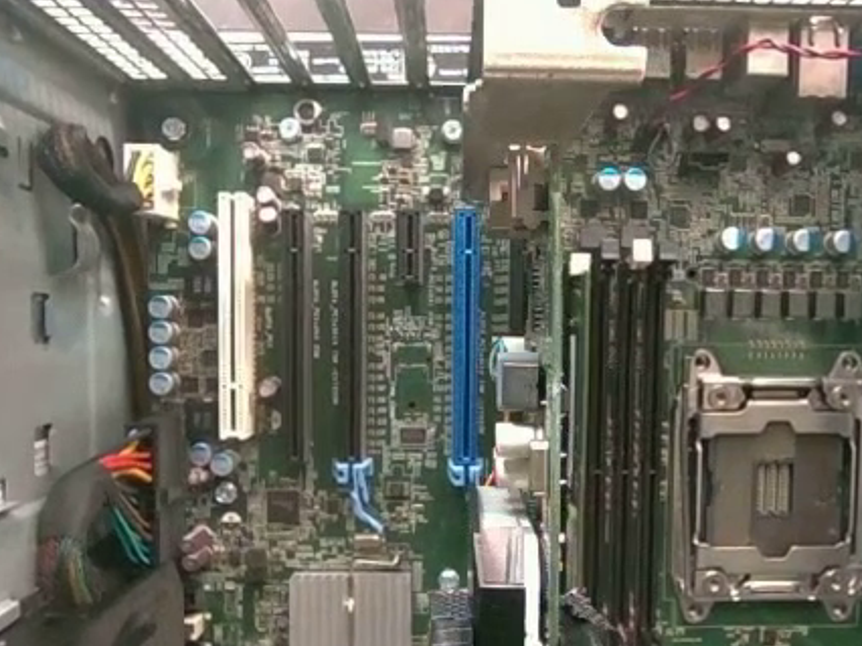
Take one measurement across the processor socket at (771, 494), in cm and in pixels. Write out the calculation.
Physical span: about 8.4 cm
Endpoints: (770, 599), (773, 376)
Apparent span = sqrt((773 - 770)^2 + (599 - 376)^2) = 223 px
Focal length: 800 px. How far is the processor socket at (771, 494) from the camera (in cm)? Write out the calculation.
Depth = focal length * physical span / apparent span = 800 * 8.4 / 223 = 30.1 cm
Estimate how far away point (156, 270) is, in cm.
28.8
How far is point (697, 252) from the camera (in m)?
0.29
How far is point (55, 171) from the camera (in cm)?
22.2
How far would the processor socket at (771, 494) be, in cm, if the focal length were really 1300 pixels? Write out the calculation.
Depth = focal length * physical span / apparent span = 1300 * 8.4 / 223 = 49.0 cm
